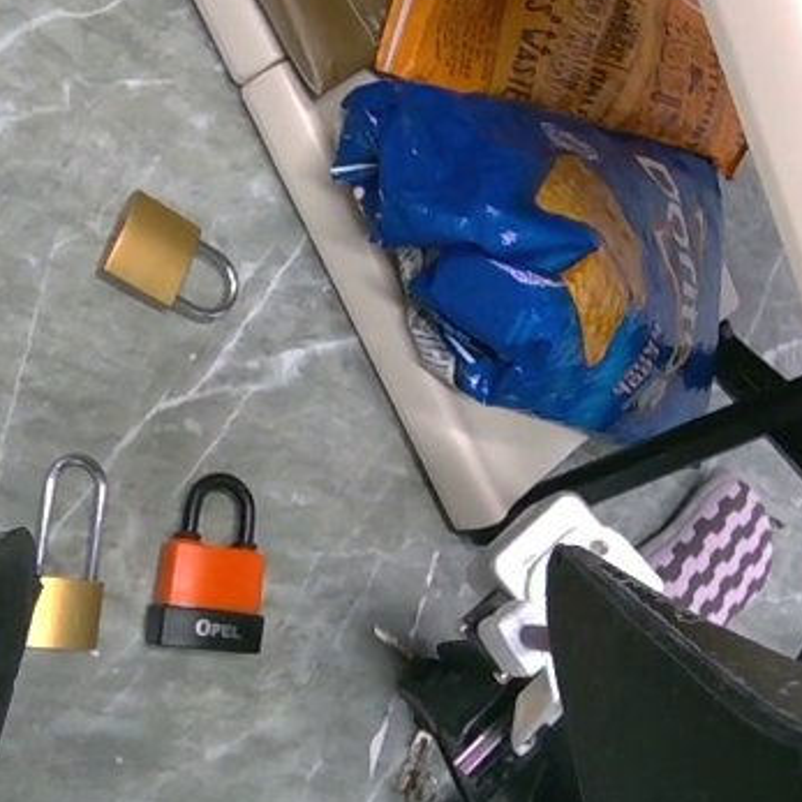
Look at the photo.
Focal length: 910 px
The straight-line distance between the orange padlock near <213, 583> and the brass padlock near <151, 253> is 0.133 meters.
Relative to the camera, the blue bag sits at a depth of 0.333 meters.
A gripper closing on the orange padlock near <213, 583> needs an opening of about 0.042 meters.
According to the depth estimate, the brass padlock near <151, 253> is 0.358 meters from the camera.
